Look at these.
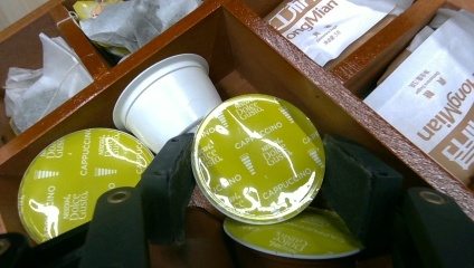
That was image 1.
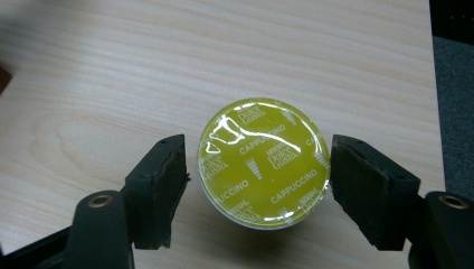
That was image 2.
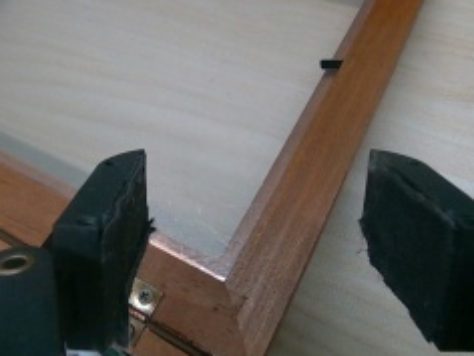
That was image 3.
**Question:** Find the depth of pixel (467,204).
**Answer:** Approximately 0.077 m.

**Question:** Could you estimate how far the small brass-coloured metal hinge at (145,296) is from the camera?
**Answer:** Depth: 0.117 m.

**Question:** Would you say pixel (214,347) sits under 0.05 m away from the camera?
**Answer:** no

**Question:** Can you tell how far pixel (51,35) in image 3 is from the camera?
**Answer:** Estimated at 0.235 m.

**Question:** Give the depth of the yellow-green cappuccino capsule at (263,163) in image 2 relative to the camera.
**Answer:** Roughly 0.095 m from the viewpoint.

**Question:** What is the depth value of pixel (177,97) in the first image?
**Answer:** Close to 0.098 m.

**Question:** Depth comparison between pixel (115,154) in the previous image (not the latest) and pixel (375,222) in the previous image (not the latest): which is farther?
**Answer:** Pixel (115,154) in the previous image (not the latest) sits farther back.

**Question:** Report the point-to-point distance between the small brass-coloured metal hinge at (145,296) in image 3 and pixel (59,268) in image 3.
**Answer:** ~0.052 m

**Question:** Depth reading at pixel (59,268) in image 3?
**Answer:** Roughly 0.068 m.

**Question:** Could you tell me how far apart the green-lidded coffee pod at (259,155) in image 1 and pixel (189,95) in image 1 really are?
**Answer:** Roughly 0.039 m in a straight line.

